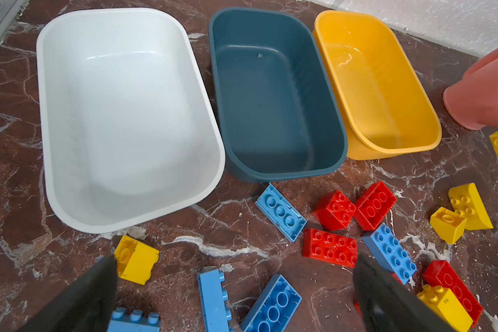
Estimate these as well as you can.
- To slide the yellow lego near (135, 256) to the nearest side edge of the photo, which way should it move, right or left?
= left
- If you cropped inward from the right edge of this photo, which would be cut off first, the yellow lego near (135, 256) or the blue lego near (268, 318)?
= the blue lego
